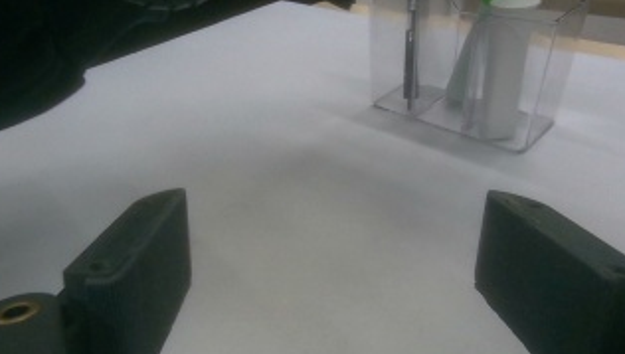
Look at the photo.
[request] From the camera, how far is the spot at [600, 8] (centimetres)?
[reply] 148.4 cm
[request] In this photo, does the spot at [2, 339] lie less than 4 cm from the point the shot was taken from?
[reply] Nope
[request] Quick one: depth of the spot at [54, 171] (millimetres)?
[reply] 320 mm
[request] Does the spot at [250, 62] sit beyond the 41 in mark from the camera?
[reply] Nope
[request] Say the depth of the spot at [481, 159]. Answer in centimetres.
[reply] 29.0 cm
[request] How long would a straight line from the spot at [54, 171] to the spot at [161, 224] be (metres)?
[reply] 0.293 m
